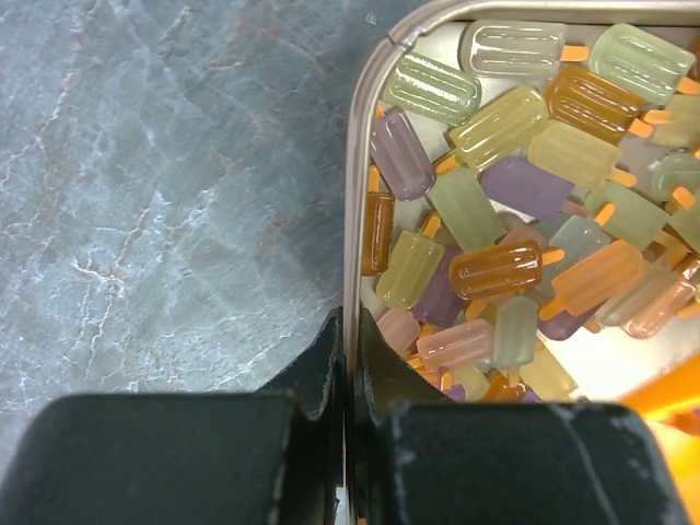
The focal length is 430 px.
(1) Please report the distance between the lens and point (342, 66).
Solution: 137 millimetres.
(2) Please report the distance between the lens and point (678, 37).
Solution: 123 millimetres.
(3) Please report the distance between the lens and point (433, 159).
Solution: 134 millimetres.
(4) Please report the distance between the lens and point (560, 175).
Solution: 134 millimetres.
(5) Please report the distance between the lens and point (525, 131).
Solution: 129 millimetres.
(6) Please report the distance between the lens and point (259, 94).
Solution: 141 millimetres.
